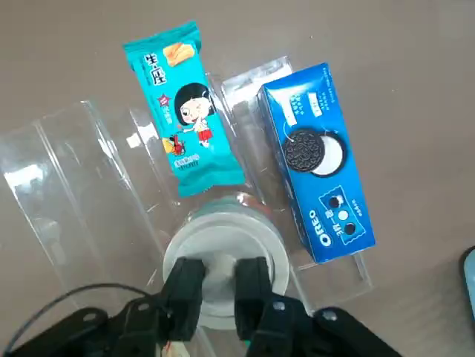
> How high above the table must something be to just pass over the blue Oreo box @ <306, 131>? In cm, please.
8.4 centimeters.
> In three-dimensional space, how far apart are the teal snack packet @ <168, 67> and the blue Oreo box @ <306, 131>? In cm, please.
12.8 centimeters.
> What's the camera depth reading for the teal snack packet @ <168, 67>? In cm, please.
20.7 centimeters.
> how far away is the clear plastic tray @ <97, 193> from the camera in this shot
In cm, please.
33.9 centimeters.
